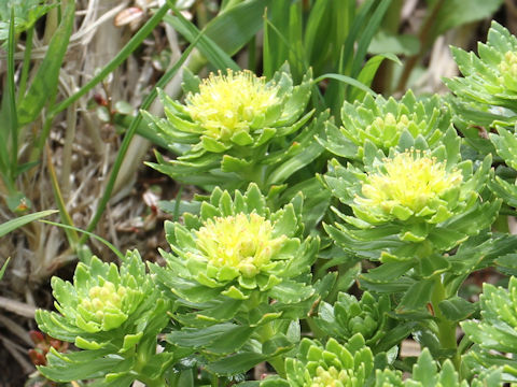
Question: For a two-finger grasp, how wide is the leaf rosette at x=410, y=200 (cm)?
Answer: 4.2

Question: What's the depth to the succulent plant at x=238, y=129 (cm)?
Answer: 33.6

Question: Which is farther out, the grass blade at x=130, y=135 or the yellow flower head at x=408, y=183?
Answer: grass blade

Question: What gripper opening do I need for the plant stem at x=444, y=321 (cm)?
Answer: 0.5

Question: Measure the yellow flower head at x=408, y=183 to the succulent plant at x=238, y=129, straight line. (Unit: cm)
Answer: 6.0

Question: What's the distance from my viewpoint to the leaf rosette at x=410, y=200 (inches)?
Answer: 11.7

